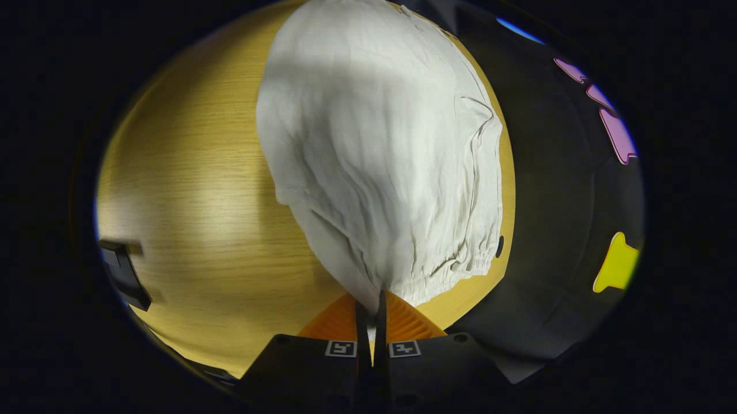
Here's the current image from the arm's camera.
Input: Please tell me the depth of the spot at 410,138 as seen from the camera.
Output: 148mm
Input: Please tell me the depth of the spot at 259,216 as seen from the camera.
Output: 103mm
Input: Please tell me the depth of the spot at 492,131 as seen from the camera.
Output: 253mm
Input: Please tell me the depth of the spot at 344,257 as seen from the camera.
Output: 120mm
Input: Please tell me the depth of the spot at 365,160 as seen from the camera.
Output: 127mm
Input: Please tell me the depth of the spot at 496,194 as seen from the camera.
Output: 267mm
